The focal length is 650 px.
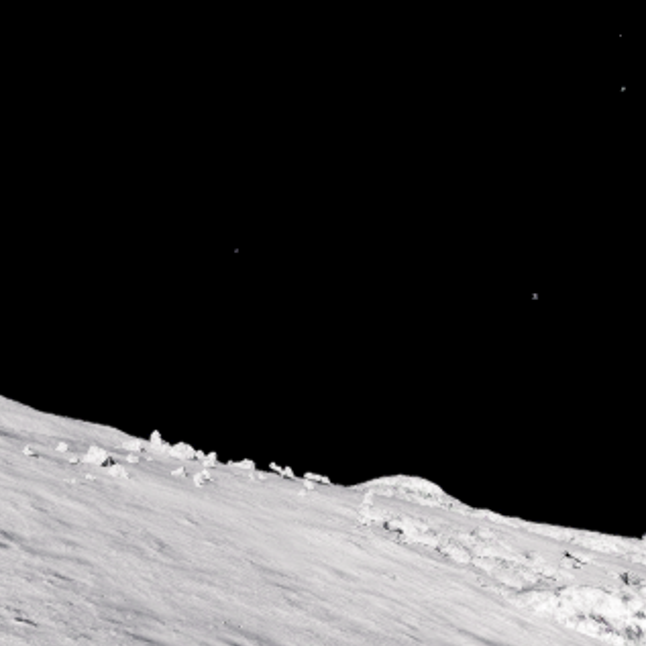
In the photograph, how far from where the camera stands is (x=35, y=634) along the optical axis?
7.19 metres

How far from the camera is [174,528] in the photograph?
14615 millimetres

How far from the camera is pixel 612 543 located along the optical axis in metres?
32.4

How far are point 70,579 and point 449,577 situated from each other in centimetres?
1154

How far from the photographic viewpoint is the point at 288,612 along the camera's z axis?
11041 mm

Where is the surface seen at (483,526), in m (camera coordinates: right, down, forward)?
(7.33, 9.44, 27.86)

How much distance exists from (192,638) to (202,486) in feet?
39.6

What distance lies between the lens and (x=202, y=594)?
35.1 feet

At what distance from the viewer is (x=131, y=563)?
11237 mm

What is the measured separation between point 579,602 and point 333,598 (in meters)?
8.65

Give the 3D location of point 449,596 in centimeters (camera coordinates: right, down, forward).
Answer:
(331, 729, 1601)

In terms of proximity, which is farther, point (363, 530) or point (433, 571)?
point (363, 530)

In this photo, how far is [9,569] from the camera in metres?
9.18

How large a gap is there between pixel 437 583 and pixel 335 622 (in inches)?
257

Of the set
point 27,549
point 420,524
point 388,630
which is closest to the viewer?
point 27,549

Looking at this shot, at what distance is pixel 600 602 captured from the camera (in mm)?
16903

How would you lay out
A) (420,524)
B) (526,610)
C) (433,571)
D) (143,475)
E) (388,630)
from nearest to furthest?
(388,630) < (526,610) < (433,571) < (143,475) < (420,524)

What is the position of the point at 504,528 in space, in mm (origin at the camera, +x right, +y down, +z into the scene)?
(8593, 9914, 28836)

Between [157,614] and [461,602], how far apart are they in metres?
9.47

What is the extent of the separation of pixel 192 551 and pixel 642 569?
23606 millimetres

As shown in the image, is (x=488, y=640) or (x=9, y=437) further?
(x=9, y=437)

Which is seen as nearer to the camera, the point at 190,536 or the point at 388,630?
the point at 388,630

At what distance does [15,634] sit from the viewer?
7.05 metres
